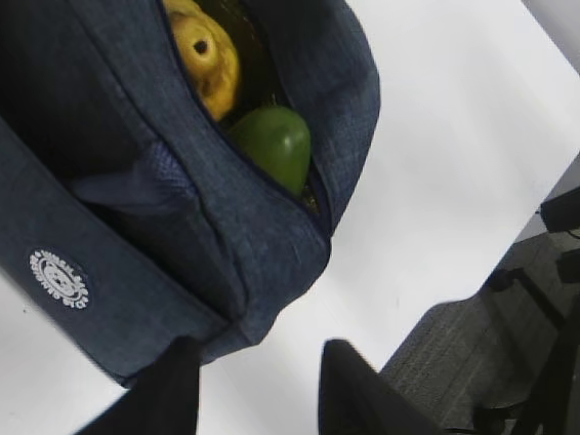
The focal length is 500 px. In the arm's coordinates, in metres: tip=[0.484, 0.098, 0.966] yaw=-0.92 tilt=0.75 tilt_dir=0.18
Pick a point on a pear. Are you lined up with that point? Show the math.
Pear: at (203, 52)
Where the gripper would land if lowered straight down: (123, 371)
Error right in the image ≈ 0.001 m
Error up in the image ≈ 0.126 m
Image right, in the arm's axes = (cos(yaw), sin(yaw)) = (cos(-0.92), sin(-0.92)) = (0.606, -0.796)
Image up, in the arm's axes = (-sin(yaw), cos(yaw)) = (0.796, 0.606)
Move = error right × image right + error up × image up = 0.001 × (0.606, -0.796) + 0.126 × (0.796, 0.606) = (0.101, 0.076) m
New position = tip + move = (0.484, 0.098) + (0.101, 0.076) = (0.585, 0.174) m
Length of the move = √(0.101² + 0.076²) = 0.126 m
Lined up (within 0.02 m)? 0.126 ≥ 0.02, so no
